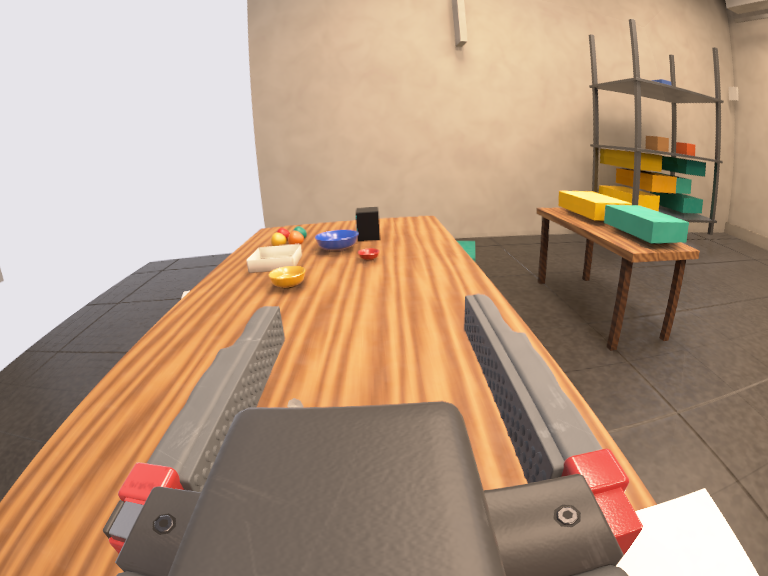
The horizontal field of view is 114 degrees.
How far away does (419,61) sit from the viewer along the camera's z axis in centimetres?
380.2

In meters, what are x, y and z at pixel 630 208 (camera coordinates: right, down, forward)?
(1.547, -0.499, 2.044)

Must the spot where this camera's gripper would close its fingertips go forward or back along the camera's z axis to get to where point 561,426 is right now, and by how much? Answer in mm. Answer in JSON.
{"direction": "back", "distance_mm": 86}

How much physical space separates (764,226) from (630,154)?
334.2 cm

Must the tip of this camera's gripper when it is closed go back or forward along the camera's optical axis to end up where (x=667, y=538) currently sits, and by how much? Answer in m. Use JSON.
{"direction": "forward", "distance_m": 0.136}

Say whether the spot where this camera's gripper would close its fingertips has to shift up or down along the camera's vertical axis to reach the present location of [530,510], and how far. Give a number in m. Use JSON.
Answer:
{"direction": "down", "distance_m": 0.023}

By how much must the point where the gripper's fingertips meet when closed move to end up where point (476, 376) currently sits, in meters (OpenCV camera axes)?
(0.178, 0.152, 0.525)

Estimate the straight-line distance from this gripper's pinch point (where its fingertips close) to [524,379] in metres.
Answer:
0.08

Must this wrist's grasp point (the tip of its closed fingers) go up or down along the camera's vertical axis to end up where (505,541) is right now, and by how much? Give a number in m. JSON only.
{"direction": "down", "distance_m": 0.025}

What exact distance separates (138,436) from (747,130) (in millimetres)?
7415

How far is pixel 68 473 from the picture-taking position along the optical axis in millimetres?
437

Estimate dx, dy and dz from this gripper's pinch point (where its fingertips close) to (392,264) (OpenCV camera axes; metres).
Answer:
(0.035, -0.096, 1.181)

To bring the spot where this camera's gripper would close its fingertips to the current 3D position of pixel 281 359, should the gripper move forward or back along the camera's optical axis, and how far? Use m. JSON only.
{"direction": "forward", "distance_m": 0.622}

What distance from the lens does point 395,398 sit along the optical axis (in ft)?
2.13

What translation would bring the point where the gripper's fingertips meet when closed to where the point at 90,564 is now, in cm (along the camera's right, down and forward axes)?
(-37.1, 34.1, 13.1)

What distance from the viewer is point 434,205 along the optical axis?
14.504 feet

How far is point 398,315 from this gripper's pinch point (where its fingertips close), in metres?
0.80

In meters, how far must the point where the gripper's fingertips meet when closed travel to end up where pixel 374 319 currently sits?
0.78

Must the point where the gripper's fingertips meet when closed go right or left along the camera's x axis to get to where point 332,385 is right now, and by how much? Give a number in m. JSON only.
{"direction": "left", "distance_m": 0.091}

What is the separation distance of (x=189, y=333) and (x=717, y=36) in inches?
293.83
